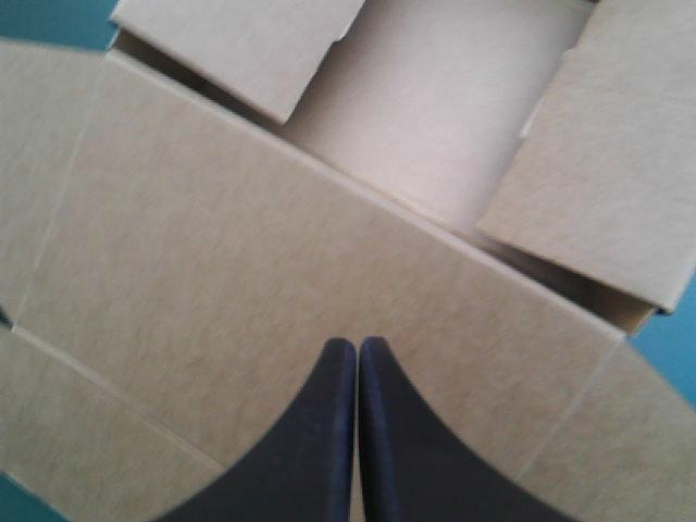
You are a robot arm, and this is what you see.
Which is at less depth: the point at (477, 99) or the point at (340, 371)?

The point at (340, 371).

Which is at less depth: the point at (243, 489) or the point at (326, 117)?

The point at (243, 489).

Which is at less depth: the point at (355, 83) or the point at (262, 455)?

The point at (262, 455).

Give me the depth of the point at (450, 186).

About 13.3in.

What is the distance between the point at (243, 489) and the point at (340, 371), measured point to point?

About 1.5in.

